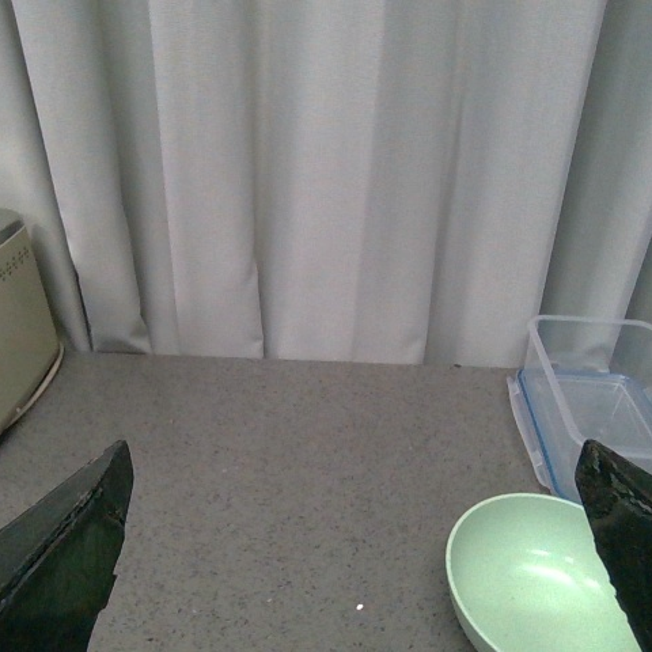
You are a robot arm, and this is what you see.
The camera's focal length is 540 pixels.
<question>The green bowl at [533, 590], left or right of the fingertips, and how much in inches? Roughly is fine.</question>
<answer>6 to the right</answer>
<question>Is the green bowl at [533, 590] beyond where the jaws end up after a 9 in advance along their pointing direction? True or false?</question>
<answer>false</answer>
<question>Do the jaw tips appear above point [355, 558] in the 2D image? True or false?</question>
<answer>true</answer>
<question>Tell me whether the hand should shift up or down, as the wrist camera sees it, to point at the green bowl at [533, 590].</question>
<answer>down</answer>
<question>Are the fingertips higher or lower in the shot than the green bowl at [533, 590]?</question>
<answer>higher</answer>
